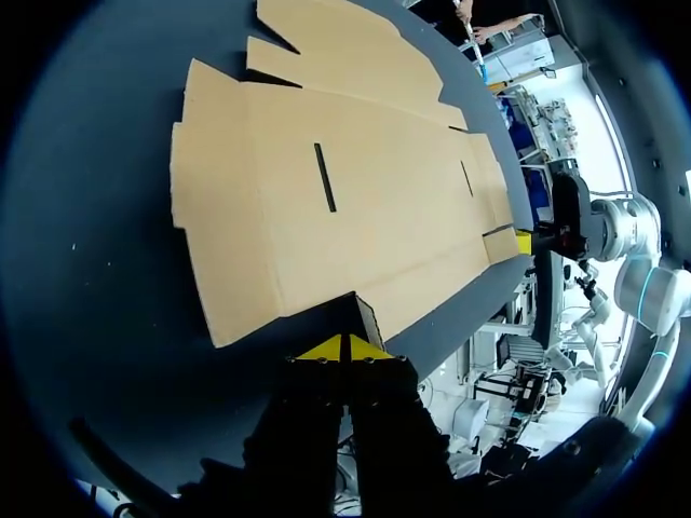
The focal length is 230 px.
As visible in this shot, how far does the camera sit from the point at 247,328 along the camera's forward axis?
9.3 cm

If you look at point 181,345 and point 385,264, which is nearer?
point 181,345

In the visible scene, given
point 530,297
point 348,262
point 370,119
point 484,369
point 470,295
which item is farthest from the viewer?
point 530,297

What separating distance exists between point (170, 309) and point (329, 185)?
0.350 ft

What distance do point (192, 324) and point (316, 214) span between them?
0.277ft

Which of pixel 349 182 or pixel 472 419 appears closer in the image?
pixel 349 182

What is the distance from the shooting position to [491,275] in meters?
0.252

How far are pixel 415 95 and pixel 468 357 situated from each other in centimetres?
199.3

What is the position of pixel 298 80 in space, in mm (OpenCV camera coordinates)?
(-33, -118, 120)

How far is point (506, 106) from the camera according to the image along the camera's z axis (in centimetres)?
249.5

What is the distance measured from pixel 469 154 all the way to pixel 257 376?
0.318m

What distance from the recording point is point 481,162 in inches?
10.13

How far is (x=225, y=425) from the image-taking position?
80mm

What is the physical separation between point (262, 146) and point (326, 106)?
0.058 meters

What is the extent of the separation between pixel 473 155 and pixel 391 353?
27.2 centimetres

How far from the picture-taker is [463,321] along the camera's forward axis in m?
0.203

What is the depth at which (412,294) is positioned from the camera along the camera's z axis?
15.7 centimetres

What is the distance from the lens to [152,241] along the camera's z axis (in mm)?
74

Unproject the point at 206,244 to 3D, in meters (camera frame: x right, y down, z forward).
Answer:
(-0.059, -0.004, 0.083)

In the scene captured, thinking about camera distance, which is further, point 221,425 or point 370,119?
point 370,119

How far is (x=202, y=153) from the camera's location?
81 mm

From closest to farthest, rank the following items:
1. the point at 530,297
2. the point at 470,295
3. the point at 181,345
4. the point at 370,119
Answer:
1. the point at 181,345
2. the point at 370,119
3. the point at 470,295
4. the point at 530,297

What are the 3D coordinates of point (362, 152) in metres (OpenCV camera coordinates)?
(0.010, -0.068, 0.143)
